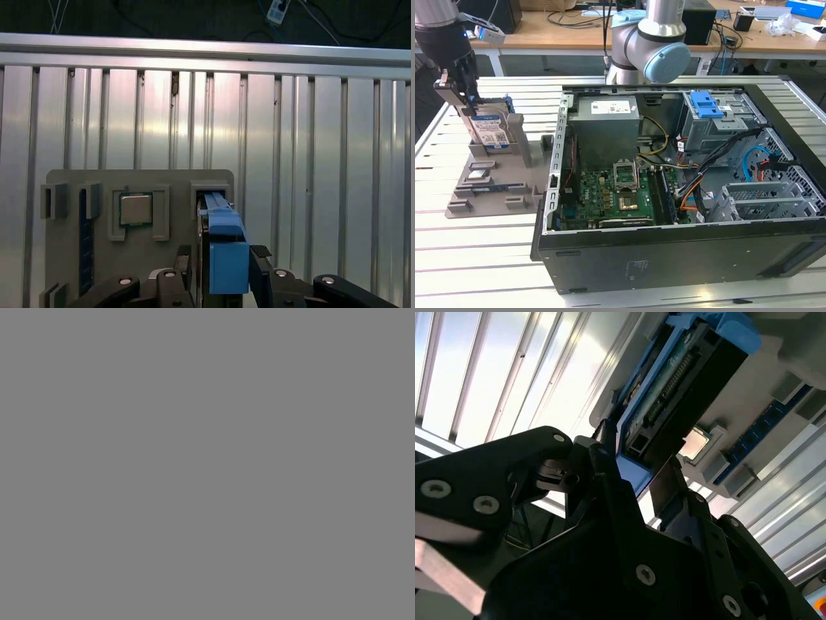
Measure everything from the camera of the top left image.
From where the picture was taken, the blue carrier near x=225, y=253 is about 130 mm away.
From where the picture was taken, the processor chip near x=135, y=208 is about 271 mm away.
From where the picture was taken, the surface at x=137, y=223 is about 272 mm away.
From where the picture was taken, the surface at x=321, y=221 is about 295 mm away.
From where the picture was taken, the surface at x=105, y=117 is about 295 mm away.
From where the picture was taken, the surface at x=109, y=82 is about 292 mm away.
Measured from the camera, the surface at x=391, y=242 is 296 mm away.
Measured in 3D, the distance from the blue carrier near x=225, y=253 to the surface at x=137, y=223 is 165 mm.
